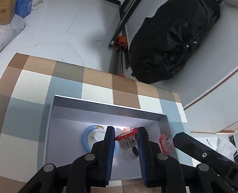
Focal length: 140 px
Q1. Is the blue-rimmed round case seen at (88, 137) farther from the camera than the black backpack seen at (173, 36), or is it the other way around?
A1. the black backpack

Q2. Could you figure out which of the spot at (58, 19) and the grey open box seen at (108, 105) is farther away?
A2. the spot at (58, 19)

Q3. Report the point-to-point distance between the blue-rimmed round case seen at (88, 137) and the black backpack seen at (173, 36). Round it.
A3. around 40 cm

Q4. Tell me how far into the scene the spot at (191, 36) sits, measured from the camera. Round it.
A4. around 36 cm

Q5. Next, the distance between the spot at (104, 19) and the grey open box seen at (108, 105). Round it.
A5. around 152 cm

